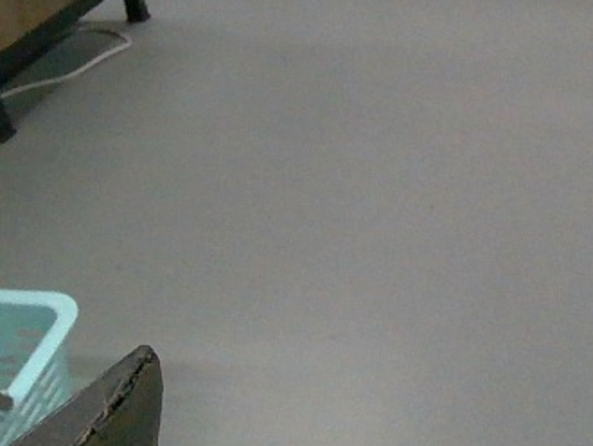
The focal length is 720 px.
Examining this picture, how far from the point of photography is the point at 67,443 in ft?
0.265

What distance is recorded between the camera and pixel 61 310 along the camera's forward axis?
0.641 meters

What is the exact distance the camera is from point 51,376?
60.5 centimetres

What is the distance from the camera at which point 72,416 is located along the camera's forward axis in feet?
0.279

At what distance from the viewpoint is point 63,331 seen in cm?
61.5
